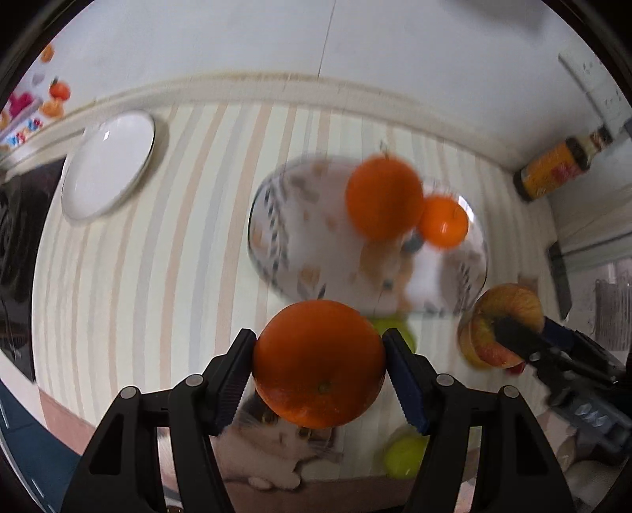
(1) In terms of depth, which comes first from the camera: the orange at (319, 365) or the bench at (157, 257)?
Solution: the orange
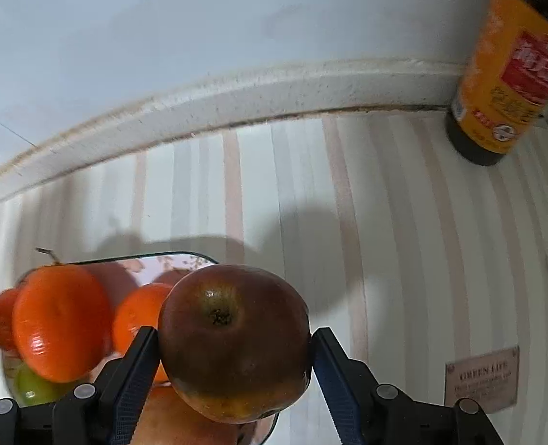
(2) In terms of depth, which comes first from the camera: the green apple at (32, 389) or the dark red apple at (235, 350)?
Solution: the dark red apple
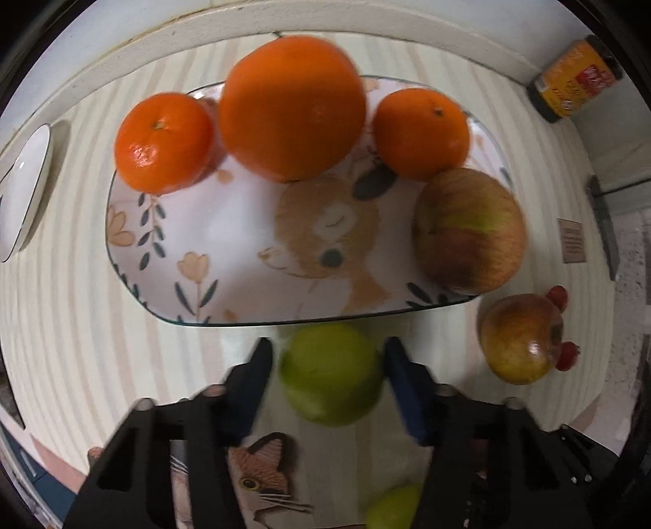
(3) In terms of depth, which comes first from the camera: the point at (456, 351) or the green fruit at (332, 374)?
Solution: the green fruit at (332, 374)
